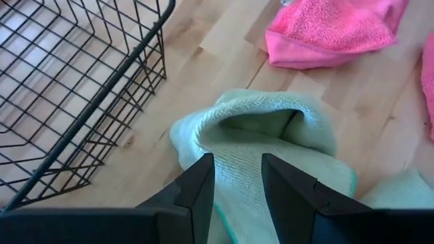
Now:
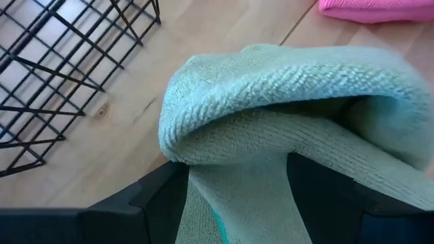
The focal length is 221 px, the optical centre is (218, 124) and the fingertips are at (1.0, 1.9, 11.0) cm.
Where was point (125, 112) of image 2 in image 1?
[146, 142]
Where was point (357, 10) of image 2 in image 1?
[292, 62]
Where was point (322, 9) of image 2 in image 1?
[272, 63]
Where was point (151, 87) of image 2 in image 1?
[163, 122]
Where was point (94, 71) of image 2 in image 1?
[122, 114]
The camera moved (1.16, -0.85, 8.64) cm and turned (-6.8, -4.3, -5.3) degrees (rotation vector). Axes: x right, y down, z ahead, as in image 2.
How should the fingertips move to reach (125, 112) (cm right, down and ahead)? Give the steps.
In image 1: (146, 142)
Lens distortion: small
Without the rotation = (146, 142) rotated by (6.8, 4.3, 5.3) degrees = (164, 110)
Parallax in x = 164 - 125 = 39 px
Pixels from centre = 164 - 218 = -54 px
Depth = (focal length * move right - pixels from centre * move ahead) / parallax = (221 * 1.16 - (-54) * 8.64) / 39 = (256.36 - (-466.56)) / 39 = 722.92 / 39 = 18.5 cm
Right of the camera = (x - centre x) * depth / focal length = (125 - 218) * 18.5 / 221 = -7.8 cm
Down from the camera = (y - centre y) * depth / focal length = (112 - 124) * 18.5 / 221 = -1.0 cm
From the fingertips = (right, down, depth) - fingertips = (-7.8, -1.0, 18.5) - (1.0, 1.9, 11.0) = (-8.8, -2.9, 7.5) cm
Is that point where the fingertips would close? no
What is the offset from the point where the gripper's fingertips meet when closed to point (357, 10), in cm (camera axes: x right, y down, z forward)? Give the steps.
In image 1: (292, 62)
Lens distortion: small
Without the rotation = (292, 62) rotated by (6.8, 4.3, 5.3) degrees = (322, 39)
Parallax in x = 322 - 357 = -35 px
Pixels from centre = 322 - 218 = 104 px
Depth = (focal length * move right - pixels from centre * move ahead) / parallax = (221 * 1.16 - 104 * 8.64) / (-35) = (256.36 - 898.56) / (-35) = -642.2 / (-35) = 18.3 cm
Right of the camera ≈ 11.6 cm
Down from the camera ≈ -9.5 cm
From the fingertips = (right, down, depth) - fingertips = (11.6, -9.5, 18.3) - (1.0, 1.9, 11.0) = (10.6, -11.4, 7.3) cm
Is that point where the fingertips would close? no
